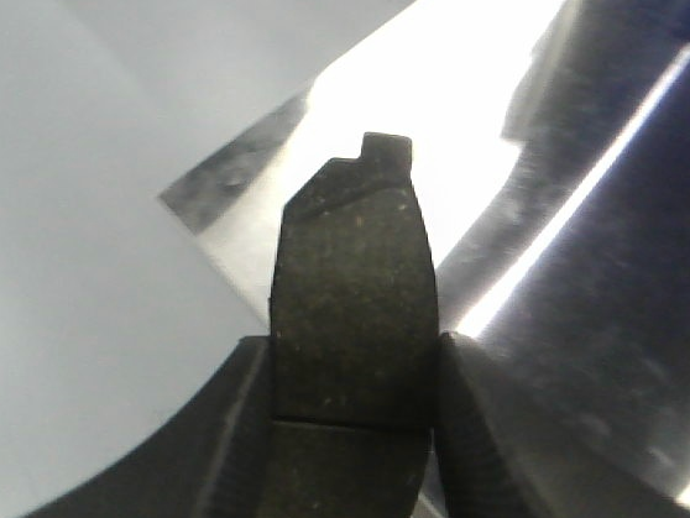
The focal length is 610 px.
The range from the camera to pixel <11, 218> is 113.1 centimetres.
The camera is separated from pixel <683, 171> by 39.5 centimetres.
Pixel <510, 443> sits 8.3 centimetres from the camera.
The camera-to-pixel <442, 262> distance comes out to 38.7 centimetres.
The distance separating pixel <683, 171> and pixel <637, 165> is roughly 2.7 centimetres.
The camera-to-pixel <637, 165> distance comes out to 40.3 centimetres.
